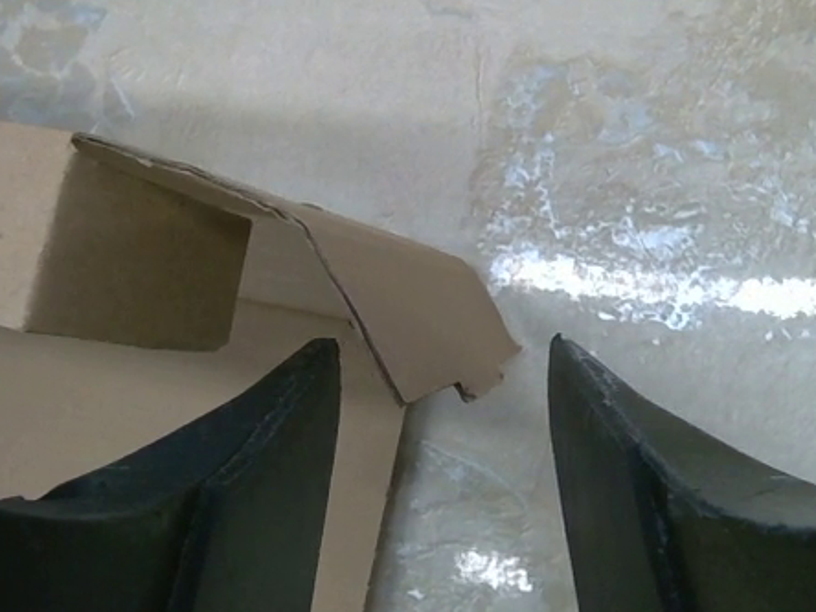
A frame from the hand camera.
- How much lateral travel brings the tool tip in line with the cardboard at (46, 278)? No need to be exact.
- 0.06 meters left, roughly.
